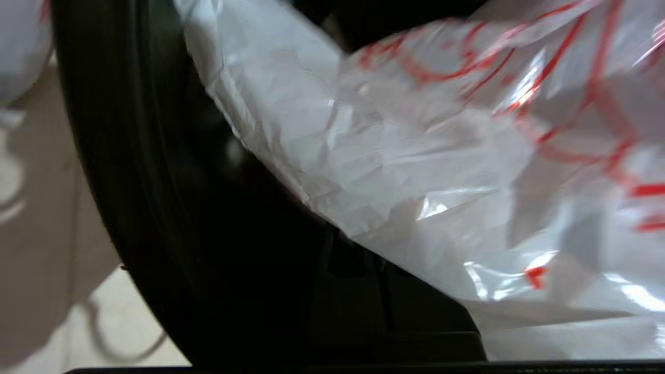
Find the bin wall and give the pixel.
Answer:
(130, 182)

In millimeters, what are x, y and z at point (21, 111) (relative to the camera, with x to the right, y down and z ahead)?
(-232, -58, 264)

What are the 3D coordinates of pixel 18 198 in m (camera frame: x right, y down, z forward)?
(-0.240, 0.008, 0.269)

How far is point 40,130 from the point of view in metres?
0.270

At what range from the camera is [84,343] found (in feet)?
0.985

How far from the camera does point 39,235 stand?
27.8cm

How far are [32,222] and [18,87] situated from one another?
0.104 meters

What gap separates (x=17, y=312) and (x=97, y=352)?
0.070 m

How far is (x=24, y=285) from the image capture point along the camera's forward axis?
0.277m

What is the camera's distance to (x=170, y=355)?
33.8 centimetres

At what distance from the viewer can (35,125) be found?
26.8 cm

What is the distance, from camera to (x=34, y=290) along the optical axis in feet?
0.920

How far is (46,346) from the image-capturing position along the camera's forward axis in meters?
0.289

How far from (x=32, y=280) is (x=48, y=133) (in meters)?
0.120

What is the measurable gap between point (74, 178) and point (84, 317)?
0.397ft
